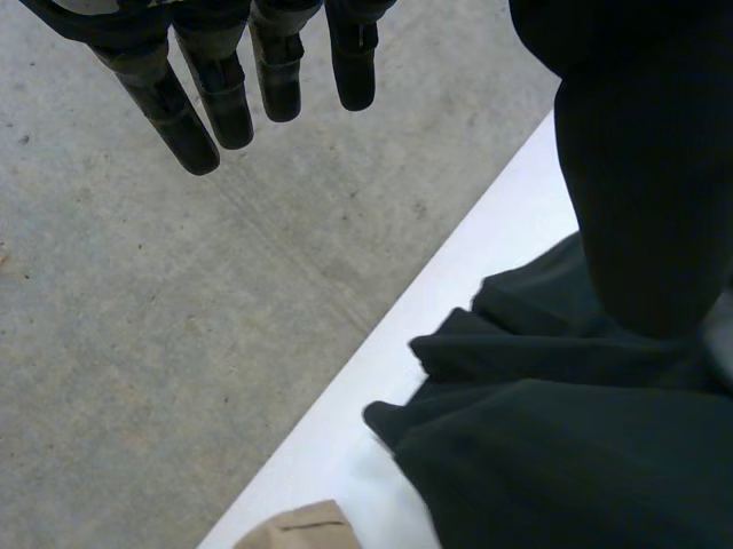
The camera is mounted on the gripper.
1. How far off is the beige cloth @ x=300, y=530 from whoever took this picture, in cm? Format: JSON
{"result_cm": 36}
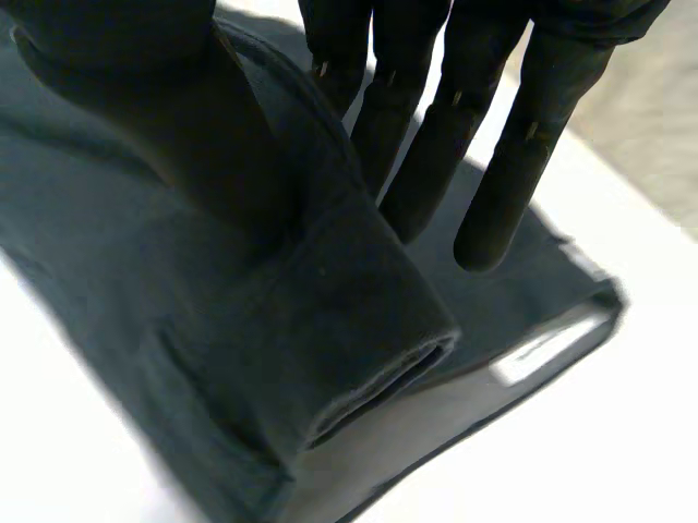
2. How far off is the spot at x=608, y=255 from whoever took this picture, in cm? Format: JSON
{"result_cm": 48}
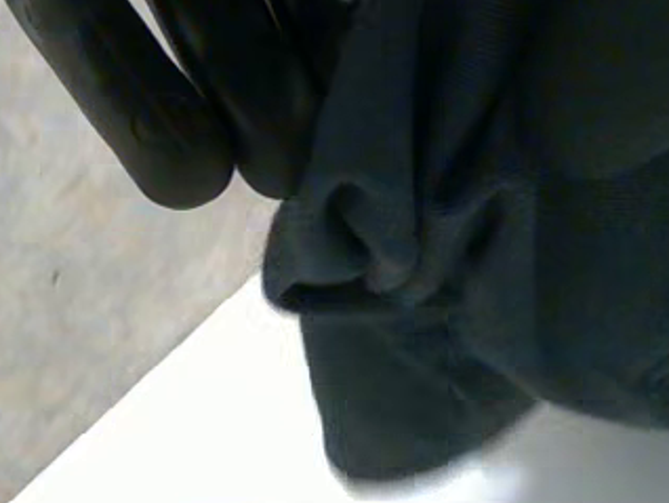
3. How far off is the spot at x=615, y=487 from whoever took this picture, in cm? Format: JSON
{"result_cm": 31}
